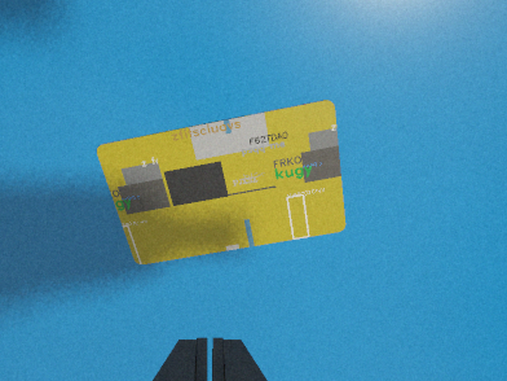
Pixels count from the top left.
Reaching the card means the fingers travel 0.3 inches to the right, 0.2 inches up and 3.1 inches forward.
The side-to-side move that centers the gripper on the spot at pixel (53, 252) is 2.5 inches to the left.
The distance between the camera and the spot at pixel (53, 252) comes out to 7.5 inches.
